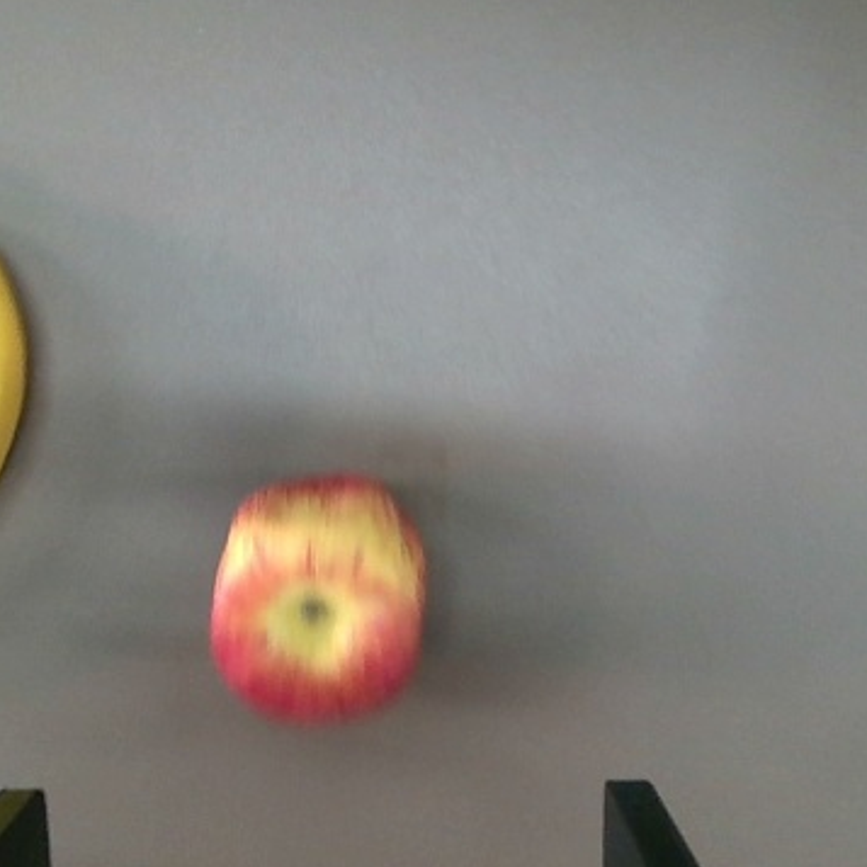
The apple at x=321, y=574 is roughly 6.4 cm across.
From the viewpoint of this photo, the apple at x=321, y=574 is 28.7 cm away.
